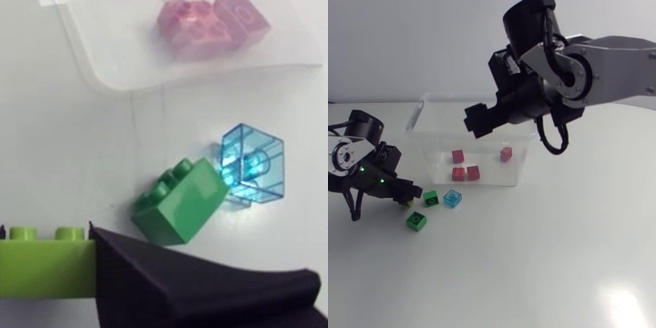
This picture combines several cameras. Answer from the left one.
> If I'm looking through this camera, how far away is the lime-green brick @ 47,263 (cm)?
Approx. 9.0 cm
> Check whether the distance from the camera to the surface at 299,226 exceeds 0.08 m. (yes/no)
Yes
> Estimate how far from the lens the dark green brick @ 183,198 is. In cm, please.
Approx. 12.1 cm
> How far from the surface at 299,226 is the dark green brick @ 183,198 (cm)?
Approx. 10.9 cm
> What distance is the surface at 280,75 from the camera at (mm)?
Approx. 220 mm
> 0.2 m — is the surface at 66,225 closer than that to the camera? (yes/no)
Yes
